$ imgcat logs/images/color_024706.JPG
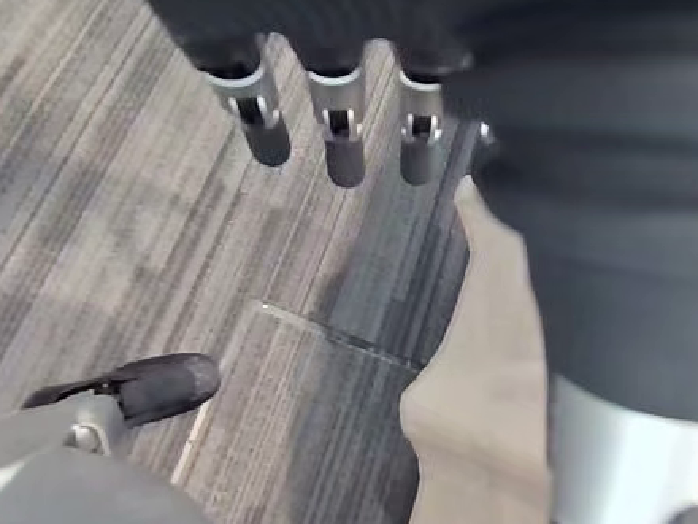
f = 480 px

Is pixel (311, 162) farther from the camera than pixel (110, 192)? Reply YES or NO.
YES.
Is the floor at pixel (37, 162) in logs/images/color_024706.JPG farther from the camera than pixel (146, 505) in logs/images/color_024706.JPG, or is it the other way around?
floor at pixel (37, 162) in logs/images/color_024706.JPG
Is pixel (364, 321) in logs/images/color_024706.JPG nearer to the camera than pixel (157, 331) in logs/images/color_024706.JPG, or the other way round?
pixel (157, 331) in logs/images/color_024706.JPG
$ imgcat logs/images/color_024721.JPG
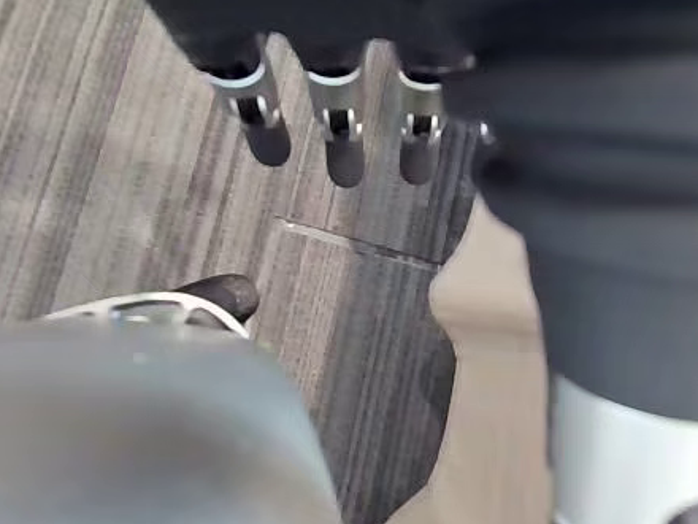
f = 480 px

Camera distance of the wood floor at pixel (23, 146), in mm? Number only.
534
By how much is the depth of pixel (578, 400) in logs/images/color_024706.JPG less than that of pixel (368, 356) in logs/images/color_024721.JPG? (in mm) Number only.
566
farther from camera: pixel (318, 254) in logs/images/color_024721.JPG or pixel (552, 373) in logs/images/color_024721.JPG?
pixel (318, 254) in logs/images/color_024721.JPG
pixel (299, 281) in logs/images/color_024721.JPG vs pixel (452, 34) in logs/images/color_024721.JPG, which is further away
pixel (299, 281) in logs/images/color_024721.JPG
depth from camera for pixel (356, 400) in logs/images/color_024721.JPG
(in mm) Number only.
618
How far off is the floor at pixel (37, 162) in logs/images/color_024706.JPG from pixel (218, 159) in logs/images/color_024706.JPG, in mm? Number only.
182
